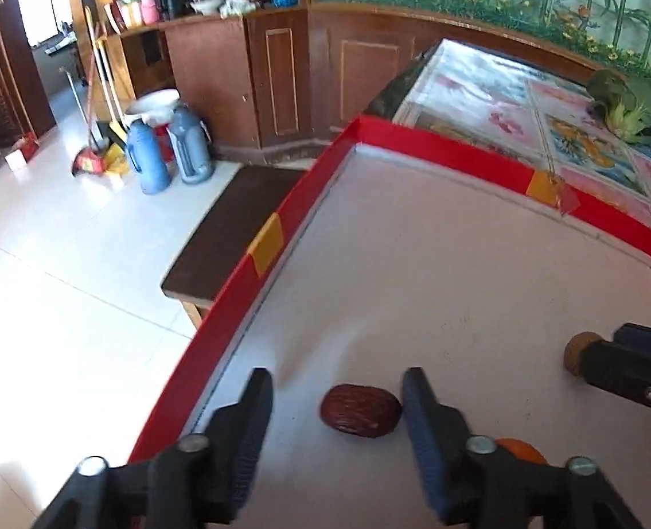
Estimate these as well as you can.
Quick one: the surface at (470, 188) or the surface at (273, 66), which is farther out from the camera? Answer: The surface at (273, 66)
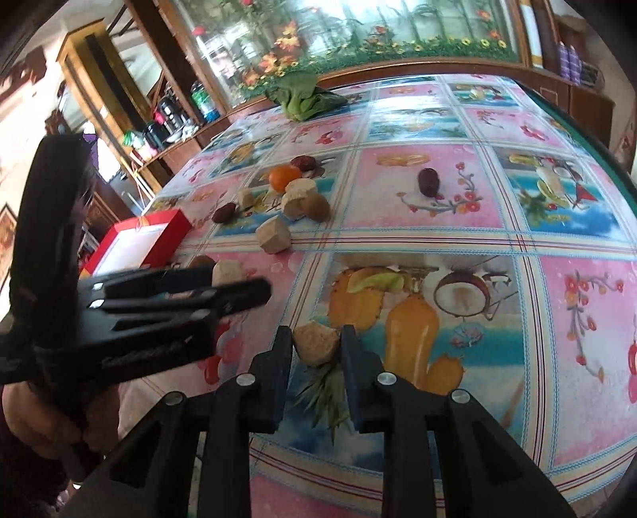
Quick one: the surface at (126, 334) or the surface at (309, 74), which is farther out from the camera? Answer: The surface at (309, 74)
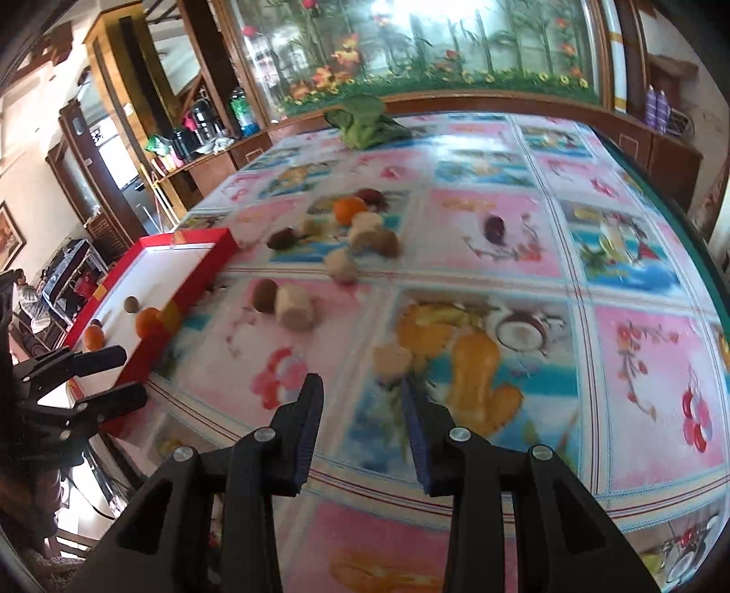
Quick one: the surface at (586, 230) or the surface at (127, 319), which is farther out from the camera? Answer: The surface at (127, 319)
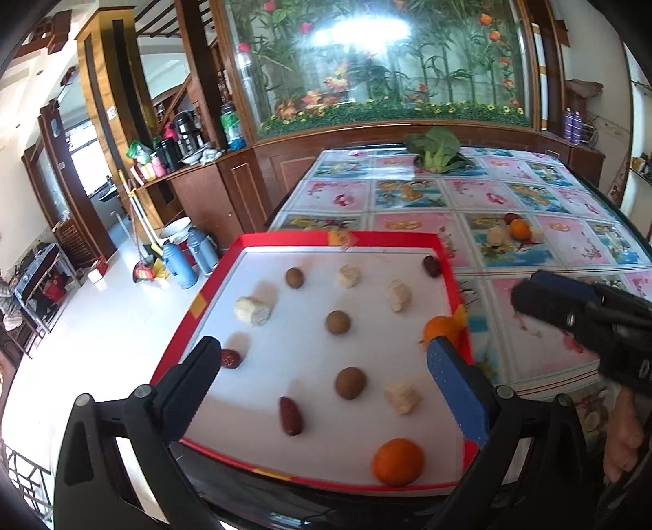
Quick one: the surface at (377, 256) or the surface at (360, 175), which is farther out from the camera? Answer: The surface at (360, 175)
